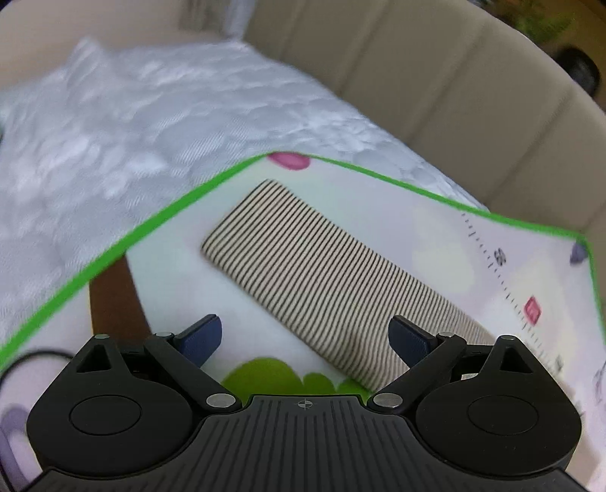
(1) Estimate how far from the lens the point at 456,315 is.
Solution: Approx. 22.1cm
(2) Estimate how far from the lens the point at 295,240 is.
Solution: Approx. 21.5cm
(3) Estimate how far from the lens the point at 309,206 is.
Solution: Approx. 23.9cm
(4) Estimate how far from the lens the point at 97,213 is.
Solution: Approx. 18.2cm
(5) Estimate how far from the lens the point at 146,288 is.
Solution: Approx. 15.6cm
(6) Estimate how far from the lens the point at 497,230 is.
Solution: Approx. 36.0cm
